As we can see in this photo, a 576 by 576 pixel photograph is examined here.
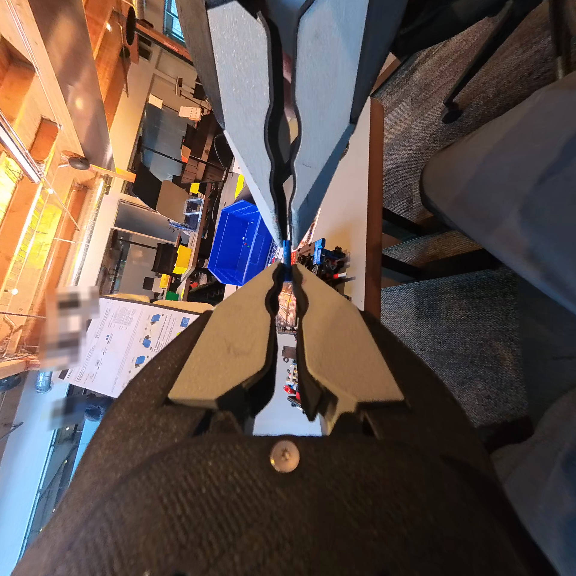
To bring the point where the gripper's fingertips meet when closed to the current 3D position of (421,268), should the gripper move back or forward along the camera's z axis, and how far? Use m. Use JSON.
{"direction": "forward", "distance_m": 0.823}

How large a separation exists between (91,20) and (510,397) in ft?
25.834

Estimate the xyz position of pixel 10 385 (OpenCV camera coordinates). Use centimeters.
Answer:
(-528.3, 185.0, 459.3)

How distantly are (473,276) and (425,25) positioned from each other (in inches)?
28.74

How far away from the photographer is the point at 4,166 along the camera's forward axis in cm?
395.1

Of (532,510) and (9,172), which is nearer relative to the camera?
(532,510)

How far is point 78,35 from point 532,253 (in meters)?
5.665

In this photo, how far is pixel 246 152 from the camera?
0.380 ft

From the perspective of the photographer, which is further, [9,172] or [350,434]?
[9,172]

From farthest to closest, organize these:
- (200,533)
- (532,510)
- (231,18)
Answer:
(532,510), (231,18), (200,533)

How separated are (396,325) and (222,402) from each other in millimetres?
1096

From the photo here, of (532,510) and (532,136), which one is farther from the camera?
(532,136)

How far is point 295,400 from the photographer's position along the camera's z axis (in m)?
0.349

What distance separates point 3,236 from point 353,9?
6532mm

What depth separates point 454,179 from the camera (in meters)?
0.362

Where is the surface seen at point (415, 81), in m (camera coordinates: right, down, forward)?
(0.641, -1.042, 1.219)

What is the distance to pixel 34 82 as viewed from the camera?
12.681 ft

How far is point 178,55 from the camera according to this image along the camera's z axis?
15.102 feet

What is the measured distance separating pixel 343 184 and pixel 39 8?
5.408m

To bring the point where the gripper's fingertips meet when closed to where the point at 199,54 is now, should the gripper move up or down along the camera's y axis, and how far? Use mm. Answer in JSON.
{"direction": "up", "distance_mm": 85}

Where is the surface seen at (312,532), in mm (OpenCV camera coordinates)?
(4, 41, 41)

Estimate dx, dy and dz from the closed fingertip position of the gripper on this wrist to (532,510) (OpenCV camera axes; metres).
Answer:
(0.240, 0.233, 0.084)

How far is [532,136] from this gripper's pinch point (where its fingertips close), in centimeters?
34.1

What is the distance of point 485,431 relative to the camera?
707 millimetres

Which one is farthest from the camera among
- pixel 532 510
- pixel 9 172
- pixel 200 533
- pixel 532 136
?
pixel 9 172

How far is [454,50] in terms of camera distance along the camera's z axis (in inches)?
41.40

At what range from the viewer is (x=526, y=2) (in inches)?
24.90
